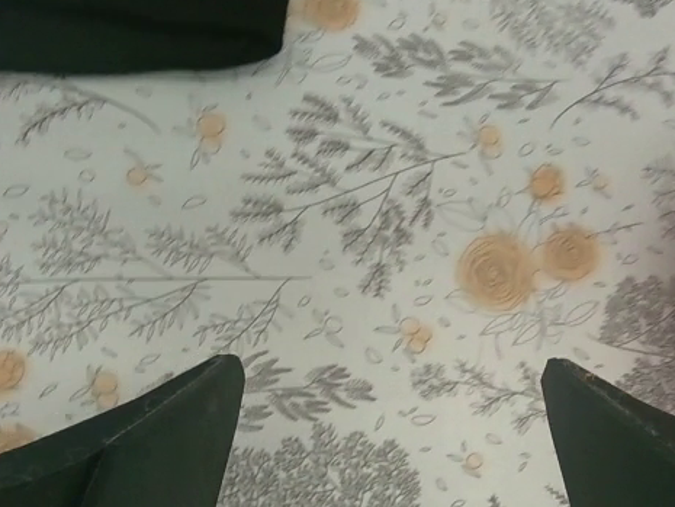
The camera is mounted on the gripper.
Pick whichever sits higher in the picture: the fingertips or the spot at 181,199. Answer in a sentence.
In the picture, the spot at 181,199 appears higher than the fingertips.
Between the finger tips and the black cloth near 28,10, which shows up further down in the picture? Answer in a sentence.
The finger tips are further down in the picture.
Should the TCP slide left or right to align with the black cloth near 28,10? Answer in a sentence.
Horizontally, the black cloth near 28,10 is offset from the gripper to the left.
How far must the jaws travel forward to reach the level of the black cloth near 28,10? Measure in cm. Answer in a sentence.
The black cloth near 28,10 lies ahead of the gripper tips, along the gripper axis, by 18.4 cm.
